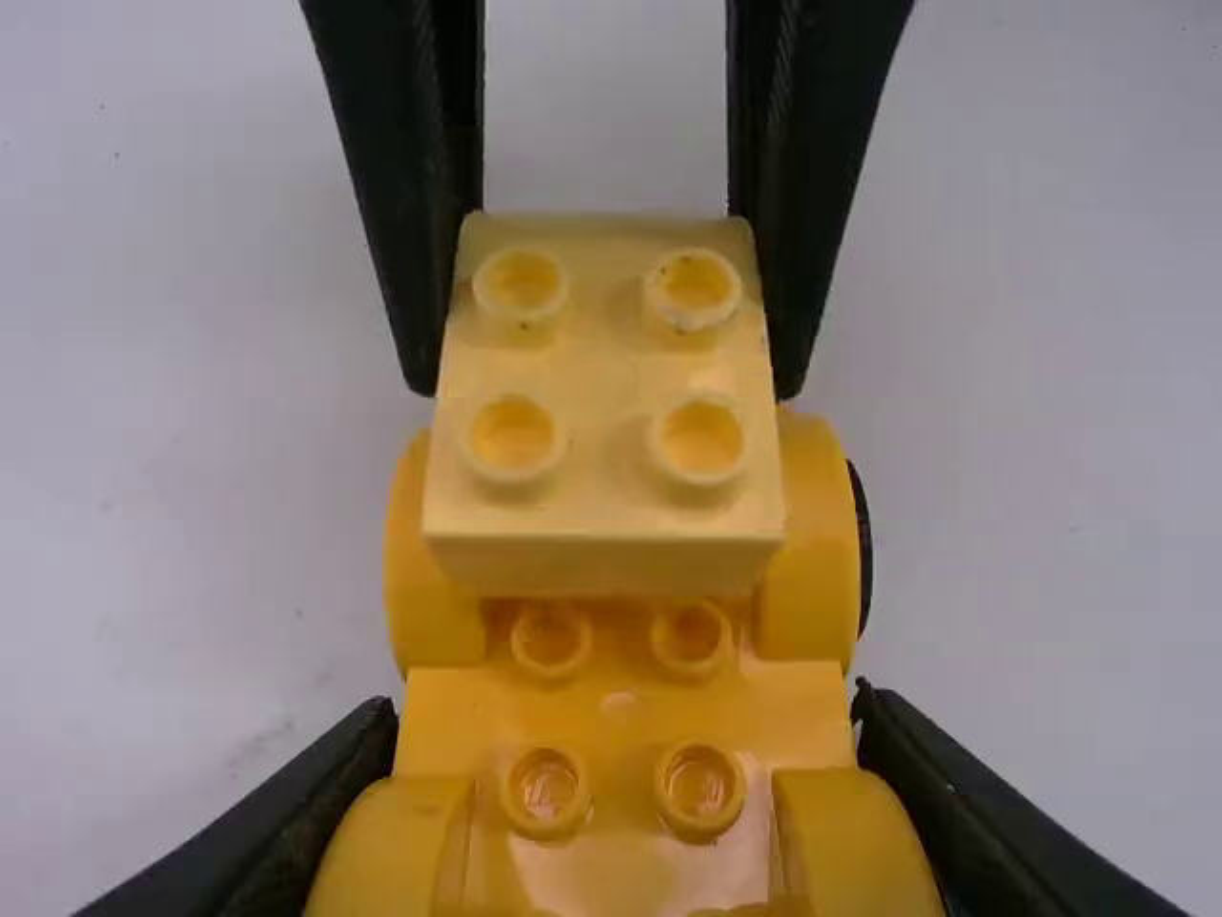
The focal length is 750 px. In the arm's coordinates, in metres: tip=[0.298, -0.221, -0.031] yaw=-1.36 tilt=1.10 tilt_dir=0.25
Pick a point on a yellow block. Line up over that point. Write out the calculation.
Yellow block: pixel (604, 463)
Spot straight below the gripper: (631, 736)
Gap right in the image ≈ 0.002 m
Gap up in the image ≈ 0.011 m
Image right, in the arm's axes = (cos(yaw), sin(yaw)) = (cos(-1.36), sin(-1.36)) = (0.209, -0.978)
Image up, in the arm's axes = (-sin(yaw), cos(yaw)) = (0.978, 0.209)
Move = gap right × image right + gap up × image up = 0.002 × (0.209, -0.978) + 0.011 × (0.978, 0.209) = (0.011, 0.000) m
New position = tip + move = (0.298, -0.221) + (0.011, 0.000) = (0.309, -0.221) m
Length of the move = √(0.011² + 0.000²) = 0.011 m
Lined up before moving (within 0.02 m)? 0.011 < 0.02, so yes
